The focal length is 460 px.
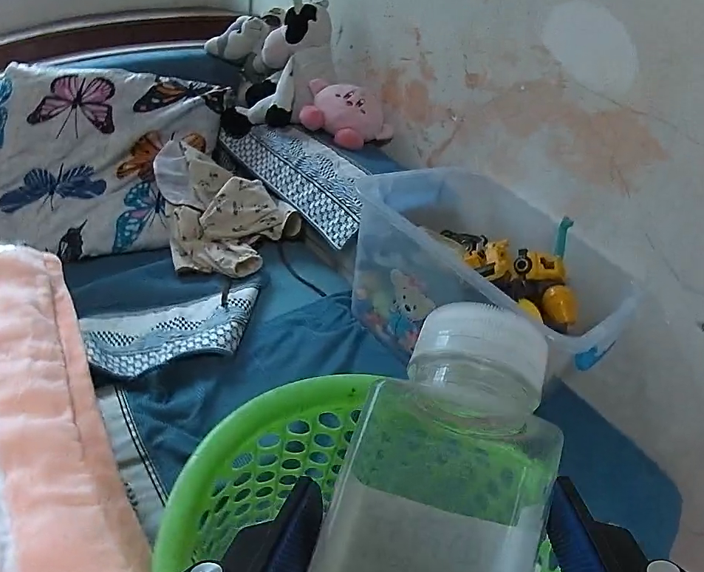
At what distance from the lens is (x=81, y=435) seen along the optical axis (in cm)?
23.6

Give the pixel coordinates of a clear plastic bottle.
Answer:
(426, 555)

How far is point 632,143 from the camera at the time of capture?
2.061 ft

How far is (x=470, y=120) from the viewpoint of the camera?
0.874 metres

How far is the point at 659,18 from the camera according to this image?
20.65 inches

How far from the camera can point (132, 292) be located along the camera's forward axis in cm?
78.1

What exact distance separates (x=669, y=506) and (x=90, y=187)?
130.6cm

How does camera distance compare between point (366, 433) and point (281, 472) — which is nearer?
point (366, 433)

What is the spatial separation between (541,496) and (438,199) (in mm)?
824

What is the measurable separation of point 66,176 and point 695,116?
3.858 ft

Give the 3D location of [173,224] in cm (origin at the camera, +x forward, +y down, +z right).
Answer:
(88.4, -13.7, -36.7)

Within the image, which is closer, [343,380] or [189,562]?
[189,562]

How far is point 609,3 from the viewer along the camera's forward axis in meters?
0.583

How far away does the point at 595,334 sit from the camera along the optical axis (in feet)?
1.706

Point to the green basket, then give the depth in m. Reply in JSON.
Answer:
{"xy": [212, 459], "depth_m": 0.219}

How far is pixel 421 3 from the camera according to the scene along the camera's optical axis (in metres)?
0.882

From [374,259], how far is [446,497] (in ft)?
2.182

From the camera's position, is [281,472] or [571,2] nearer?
[281,472]

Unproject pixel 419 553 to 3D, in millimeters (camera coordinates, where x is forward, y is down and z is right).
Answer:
(85, 57, 13)
